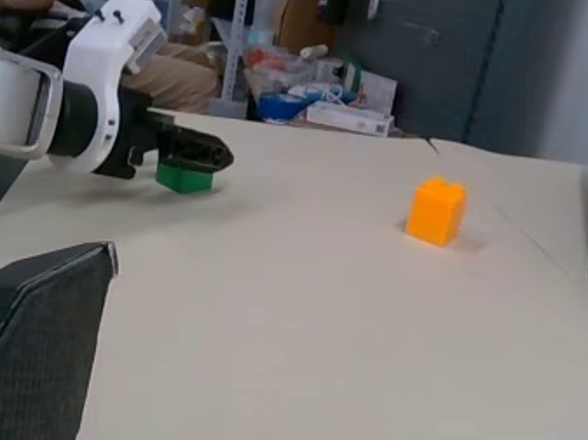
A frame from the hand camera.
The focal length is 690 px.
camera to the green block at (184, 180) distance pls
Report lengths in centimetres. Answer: Estimated at 52.0 centimetres.
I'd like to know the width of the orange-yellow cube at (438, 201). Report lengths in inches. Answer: Close to 1.6 inches.
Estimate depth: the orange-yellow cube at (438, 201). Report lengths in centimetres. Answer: 52.4 centimetres.
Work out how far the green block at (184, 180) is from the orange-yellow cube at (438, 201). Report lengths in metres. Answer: Best guess: 0.193 metres.
